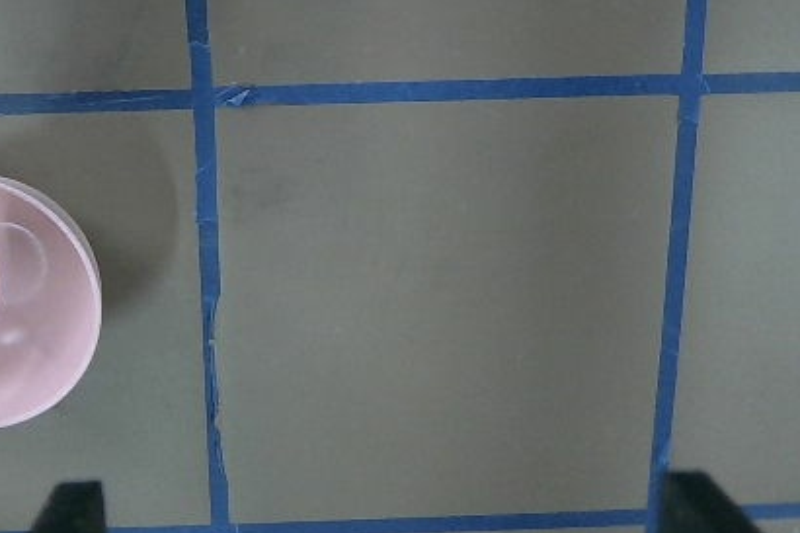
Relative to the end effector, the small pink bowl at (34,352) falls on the left.
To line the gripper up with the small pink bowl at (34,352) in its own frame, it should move 151 millimetres left and 62 millimetres down.
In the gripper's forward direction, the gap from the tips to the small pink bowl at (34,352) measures 283 millimetres.
